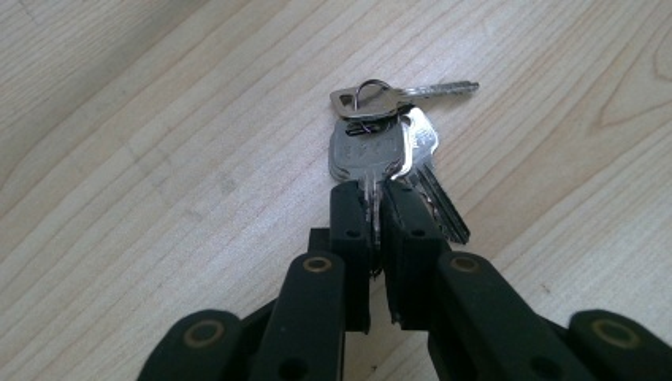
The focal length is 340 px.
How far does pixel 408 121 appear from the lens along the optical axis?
0.099m

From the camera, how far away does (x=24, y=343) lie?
11.7 centimetres

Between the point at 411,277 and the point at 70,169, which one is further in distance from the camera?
the point at 70,169

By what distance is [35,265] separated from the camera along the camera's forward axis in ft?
0.392

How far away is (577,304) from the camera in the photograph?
0.376 feet

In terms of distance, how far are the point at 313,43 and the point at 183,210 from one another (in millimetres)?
76

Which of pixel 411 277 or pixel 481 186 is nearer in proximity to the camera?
pixel 411 277

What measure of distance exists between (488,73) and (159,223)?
0.423 feet

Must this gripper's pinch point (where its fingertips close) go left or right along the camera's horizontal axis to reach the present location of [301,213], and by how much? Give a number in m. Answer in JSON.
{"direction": "left", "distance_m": 0.022}

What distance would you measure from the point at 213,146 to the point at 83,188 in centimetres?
4.9

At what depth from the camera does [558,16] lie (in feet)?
0.408

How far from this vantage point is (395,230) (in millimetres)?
79

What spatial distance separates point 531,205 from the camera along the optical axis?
0.387 feet

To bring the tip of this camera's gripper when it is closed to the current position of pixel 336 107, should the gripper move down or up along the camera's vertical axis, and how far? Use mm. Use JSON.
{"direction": "up", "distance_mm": 33}

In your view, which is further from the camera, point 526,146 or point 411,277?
point 526,146

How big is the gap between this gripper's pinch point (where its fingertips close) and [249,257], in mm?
44

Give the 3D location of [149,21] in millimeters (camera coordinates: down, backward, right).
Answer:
(-63, -127, -69)

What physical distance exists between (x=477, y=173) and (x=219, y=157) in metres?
0.091

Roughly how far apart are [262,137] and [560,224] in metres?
0.108

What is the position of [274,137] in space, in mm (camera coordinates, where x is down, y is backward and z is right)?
(-19, -122, -21)

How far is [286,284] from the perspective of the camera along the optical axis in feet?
0.215

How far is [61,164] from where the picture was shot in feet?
0.403

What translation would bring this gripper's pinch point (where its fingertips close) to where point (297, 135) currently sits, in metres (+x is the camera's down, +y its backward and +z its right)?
(-0.026, -0.010, -0.024)

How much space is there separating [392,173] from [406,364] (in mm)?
65

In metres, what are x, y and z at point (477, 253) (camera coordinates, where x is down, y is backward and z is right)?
(0.022, -0.117, 0.049)
